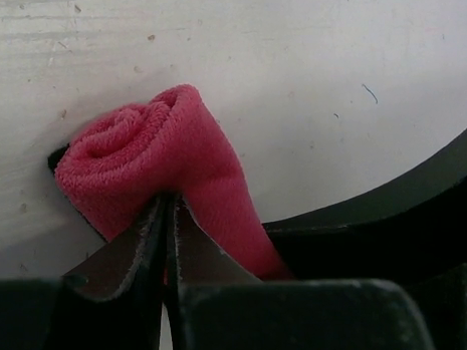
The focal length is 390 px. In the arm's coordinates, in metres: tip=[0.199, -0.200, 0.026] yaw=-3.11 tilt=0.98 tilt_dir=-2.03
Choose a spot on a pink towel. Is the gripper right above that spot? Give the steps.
Pink towel: pixel (162, 145)
Spot straight below the gripper: (141, 191)
Gap right in the picture ≈ -0.012 m (as if seen from straight overhead; perspective puts the point's pixel right of the landing spot)
Gap up in the picture ≈ 0.020 m
Picture right, in the arm's axes = (cos(yaw), sin(yaw)) = (cos(-3.11), sin(-3.11)) = (-1.000, -0.032)
Picture up, in the arm's axes = (-sin(yaw), cos(yaw)) = (0.032, -1.000)
Move = gap right · picture right + gap up · picture up = -0.012 · (-1.000, -0.032) + 0.020 · (0.032, -1.000) = (0.013, -0.020) m
New position = tip + move = (0.199, -0.200) + (0.013, -0.020) = (0.212, -0.220) m
Distance to move = √(0.013² + (-0.020)²) = 0.024 m
Lined up (within 0.02 m)? 0.024 ≥ 0.02, so no
